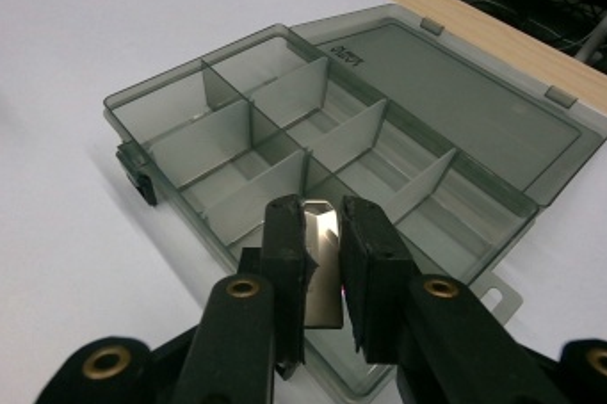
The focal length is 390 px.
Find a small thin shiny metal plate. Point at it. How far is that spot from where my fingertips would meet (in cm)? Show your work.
Where the fingertips would meet: at (318, 226), depth ≈ 11.2 cm
Small thin shiny metal plate: at (323, 312), depth ≈ 8.6 cm
Ahead = object depth - fingertip depth = 8.6 - 11.2 = -2.6 cm
Right of the fingertips ≈ -0.1 cm
Down from the fingertips ≈ 1.7 cm
Distance = √(ahead² + right² + down²) = √((-2.6)² + (-0.1)² + 1.7²) = 3.1 cm
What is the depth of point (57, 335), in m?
0.180
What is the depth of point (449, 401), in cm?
5.3
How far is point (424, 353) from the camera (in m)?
0.061
